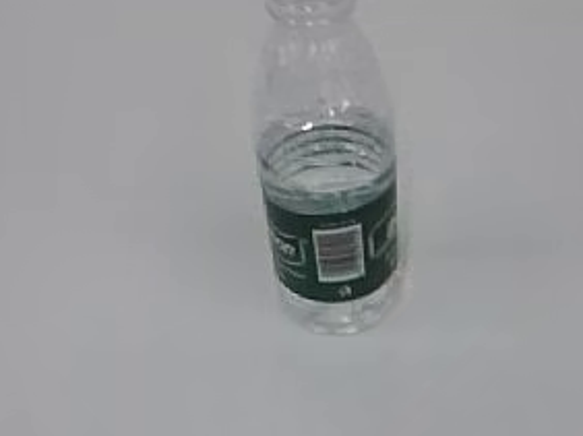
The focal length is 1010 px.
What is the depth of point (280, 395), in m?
0.46
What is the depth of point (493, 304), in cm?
49.1
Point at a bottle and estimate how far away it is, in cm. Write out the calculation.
Position in the image: (323, 114)
Opposite edges: (258, 145), (393, 130)
Size in pixels = √((393 − 258)² + (145 − 130)²) = 136 px
Actual size ≈ 5.6 cm
Depth = focal length × actual size / size in pixels = 1010 × 5.6 / 136 = 41.6 cm
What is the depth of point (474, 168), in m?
0.56
